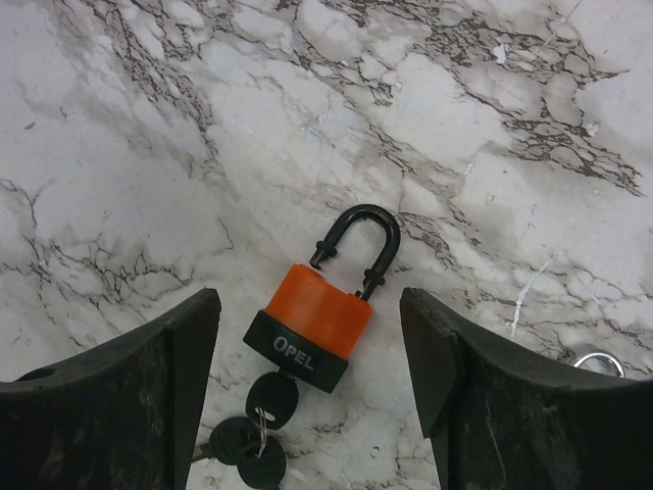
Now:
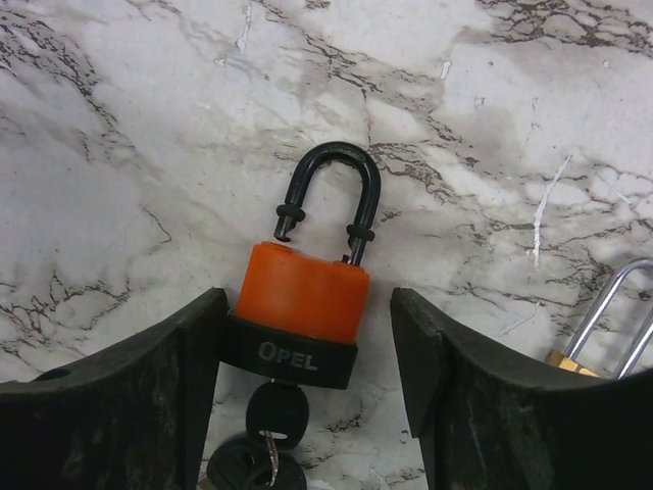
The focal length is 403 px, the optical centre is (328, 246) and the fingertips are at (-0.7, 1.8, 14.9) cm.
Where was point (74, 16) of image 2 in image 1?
[209, 77]
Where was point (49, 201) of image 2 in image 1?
[154, 199]
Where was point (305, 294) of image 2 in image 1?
[320, 310]
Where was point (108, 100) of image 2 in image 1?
[216, 138]
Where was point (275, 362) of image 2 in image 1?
[284, 355]
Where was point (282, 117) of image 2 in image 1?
[337, 177]
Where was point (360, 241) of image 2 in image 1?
[372, 283]
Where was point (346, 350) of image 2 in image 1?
[339, 362]
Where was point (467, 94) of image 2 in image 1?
[482, 190]
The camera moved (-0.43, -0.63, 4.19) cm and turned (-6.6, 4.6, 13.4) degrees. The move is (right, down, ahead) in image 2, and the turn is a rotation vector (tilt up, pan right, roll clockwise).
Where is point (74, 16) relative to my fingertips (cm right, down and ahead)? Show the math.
Same point in image 1: (209, 77)
Lens distortion: small
With the camera's turn undone = (209, 77) rotated by (6.6, -4.6, -13.4) degrees = (120, 53)
Shift in x = 120 − 74 = 46 px
Pixels from centre = 120 − 328 = -208 px
Depth = (focal length × move right − pixels from centre × move ahead) / shift = (403 × (-0.43) − (-208) × 4.19) / 46 = (-173.29 − (-871.52)) / 46 = 698.23 / 46 = 15.2 cm
Right of the camera ≈ -9.7 cm
Down from the camera ≈ -8.8 cm
From the fingertips = (right, down, depth) − fingertips = (-9.7, -8.8, 15.2) − (-0.7, 1.8, 14.9) = (-9.0, -10.6, 0.3) cm
Between the fingers? no
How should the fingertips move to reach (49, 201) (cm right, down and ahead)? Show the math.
Same point in image 1: (154, 199)
Lens distortion: small
With the camera's turn undone = (154, 199) rotated by (6.6, -4.6, -13.4) degrees = (99, 197)
Shift in x = 99 − 49 = 50 px
Pixels from centre = 99 − 328 = -229 px
Depth = (focal length × move right − pixels from centre × move ahead) / shift = (403 × (-0.43) − (-229) × 4.19) / 50 = (-173.29 − (-959.51)) / 50 = 786.22 / 50 = 15.7 cm
Right of the camera = (x − centre x) × depth / focal length = (49 − 328) × 15.7 / 403 = -10.9 cm
Down from the camera = (y − centre y) × depth / focal length = (201 − 246) × 15.7 / 403 = -1.8 cm
From the fingertips = (right, down, depth) − fingertips = (-10.9, -1.8, 15.7) − (-0.7, 1.8, 14.9) = (-10.2, -3.6, 0.8) cm
Between the fingers? no
